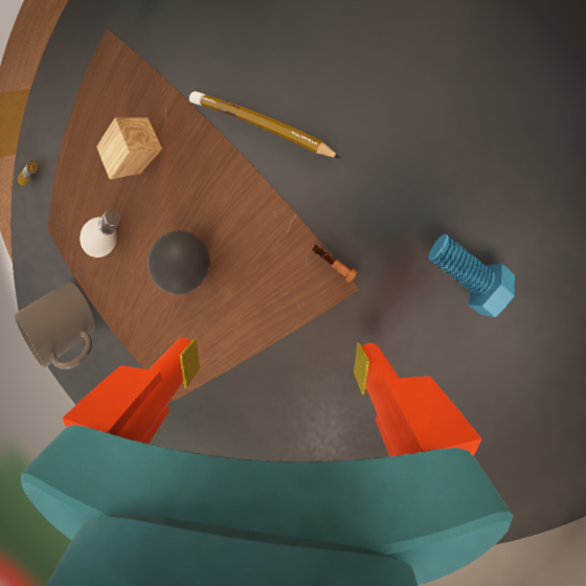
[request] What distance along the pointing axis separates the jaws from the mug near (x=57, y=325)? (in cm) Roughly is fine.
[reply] 10
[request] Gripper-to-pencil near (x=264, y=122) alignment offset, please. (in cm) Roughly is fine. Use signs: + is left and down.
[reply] [0, -13]
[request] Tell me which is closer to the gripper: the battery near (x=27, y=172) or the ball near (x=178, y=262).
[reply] ball
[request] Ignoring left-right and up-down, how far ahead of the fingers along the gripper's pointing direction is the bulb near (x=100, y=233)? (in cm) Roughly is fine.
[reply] 5
